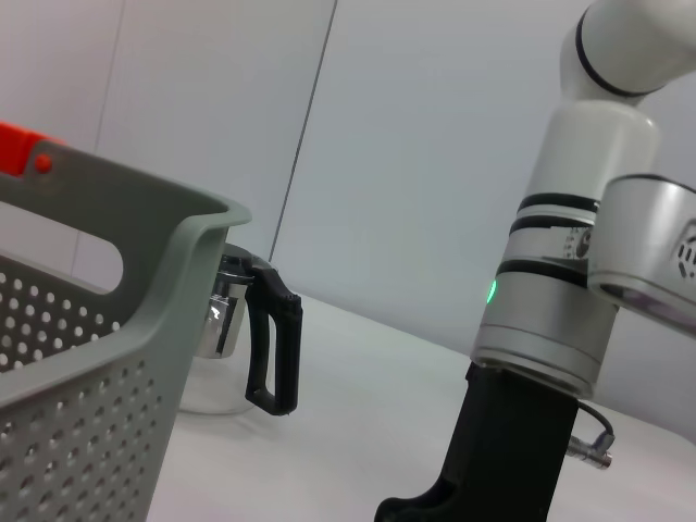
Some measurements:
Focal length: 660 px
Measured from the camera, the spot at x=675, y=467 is 67 cm away.
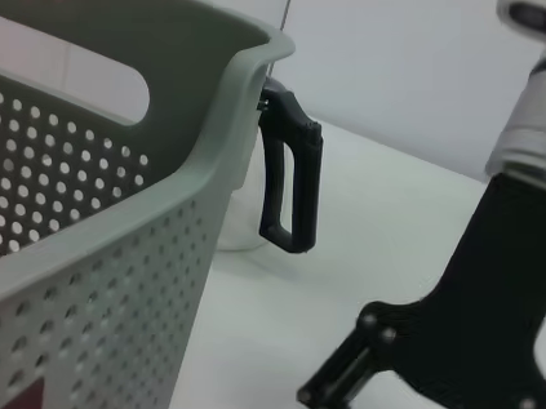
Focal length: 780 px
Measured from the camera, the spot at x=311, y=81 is 94 cm away.
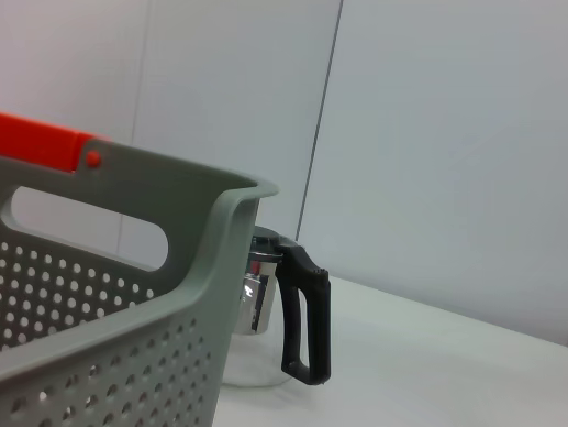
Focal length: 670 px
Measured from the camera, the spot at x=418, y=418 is 54 cm away.
